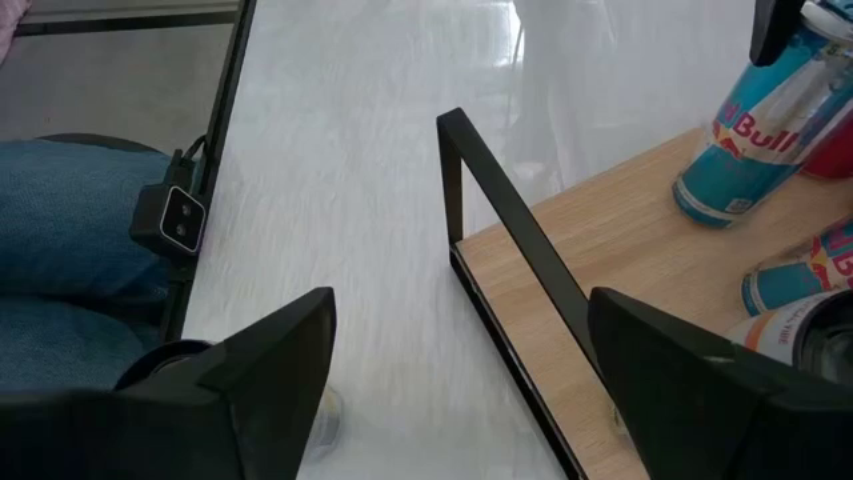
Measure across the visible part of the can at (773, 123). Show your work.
Real size ≈ 4.5 cm
Opposite edges: (731, 92), (804, 146)
Size in pixels = sqrt((804 - 731)^2 + (146 - 92)^2) = 91 px
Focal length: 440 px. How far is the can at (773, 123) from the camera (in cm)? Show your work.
Distance from the camera = focal length * real size / size in pixels = 440 * 4.5 / 91 = 21.8 cm
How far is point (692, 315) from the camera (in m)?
0.26
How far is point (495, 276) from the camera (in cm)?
28.5
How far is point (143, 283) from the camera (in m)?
0.55
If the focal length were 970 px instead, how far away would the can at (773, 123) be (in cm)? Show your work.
Distance from the camera = focal length * real size / size in pixels = 970 * 4.5 / 91 = 48.0 cm
